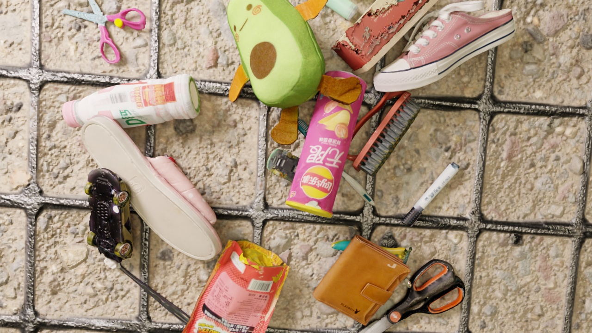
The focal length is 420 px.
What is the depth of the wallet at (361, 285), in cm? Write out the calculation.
Edge pixels: (383, 247), (337, 310)
Actual span across the line of sight: about 12.7 cm
Span in pixels = sqrt((383 - 337)^2 + (310 - 247)^2) = 78 px
Distance from the camera = focal length * actual span / span in pixels = 420 * 12.7 / 78 = 68.4 cm
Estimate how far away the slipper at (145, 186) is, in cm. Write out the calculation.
Edge pixels: (96, 116), (213, 257)
Actual span across the line of sight: about 27.9 cm
Span in pixels = sqrt((213 - 96)^2 + (257 - 116)^2) = 183 px
Distance from the camera = focal length * actual span / span in pixels = 420 * 27.9 / 183 = 64.0 cm
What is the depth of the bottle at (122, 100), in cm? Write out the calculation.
Edge pixels: (62, 115), (199, 94)
Actual span across the line of sight: about 21.0 cm
Span in pixels = sqrt((199 - 62)^2 + (115 - 94)^2) = 139 px
Distance from the camera = focal length * actual span / span in pixels = 420 * 21.0 / 139 = 63.5 cm
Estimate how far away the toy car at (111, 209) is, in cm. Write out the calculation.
Edge pixels: (106, 168), (110, 259)
Actual span across the line of sight: about 13.8 cm
Span in pixels = sqrt((110 - 106)^2 + (259 - 168)^2) = 91 px
Distance from the camera = focal length * actual span / span in pixels = 420 * 13.8 / 91 = 63.7 cm
